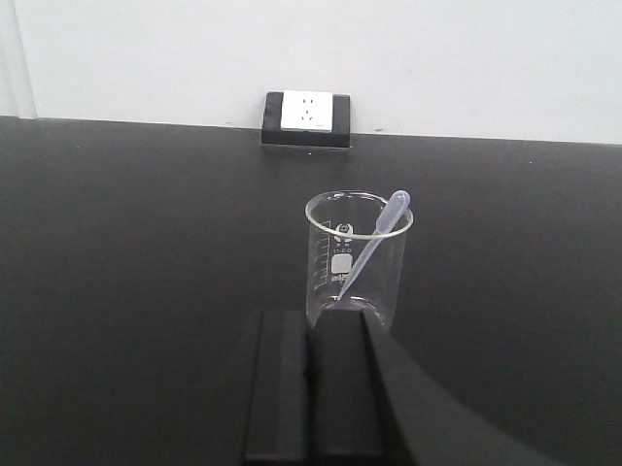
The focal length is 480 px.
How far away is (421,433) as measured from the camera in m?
0.075

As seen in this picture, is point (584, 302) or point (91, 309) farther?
point (584, 302)

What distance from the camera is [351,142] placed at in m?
0.810

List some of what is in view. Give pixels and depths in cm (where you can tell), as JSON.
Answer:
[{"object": "plastic pipette", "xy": [374, 243], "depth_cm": 30.8}, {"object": "black benchtop", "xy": [117, 253], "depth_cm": 45.8}, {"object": "clear glass beaker", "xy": [358, 256]}, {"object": "white wall socket", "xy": [308, 118], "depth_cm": 79.2}]

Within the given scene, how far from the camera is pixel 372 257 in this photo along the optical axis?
0.314 metres

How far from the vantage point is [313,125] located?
2.570ft

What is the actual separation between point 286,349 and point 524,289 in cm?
38.9

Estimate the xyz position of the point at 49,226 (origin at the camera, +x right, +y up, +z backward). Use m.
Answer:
(-0.269, -0.009, -0.500)

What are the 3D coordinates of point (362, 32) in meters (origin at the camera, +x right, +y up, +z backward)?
(0.088, 0.305, -0.791)

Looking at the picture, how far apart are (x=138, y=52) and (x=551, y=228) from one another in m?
0.690

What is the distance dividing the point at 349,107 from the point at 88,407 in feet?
2.083

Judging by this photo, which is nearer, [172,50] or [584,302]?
[584,302]

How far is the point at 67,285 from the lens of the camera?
16.07 inches

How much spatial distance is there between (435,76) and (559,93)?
212 mm

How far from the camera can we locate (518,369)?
33.9 centimetres

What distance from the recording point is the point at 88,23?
2.627ft

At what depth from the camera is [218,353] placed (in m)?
0.339

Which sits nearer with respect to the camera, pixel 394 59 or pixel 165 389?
pixel 165 389
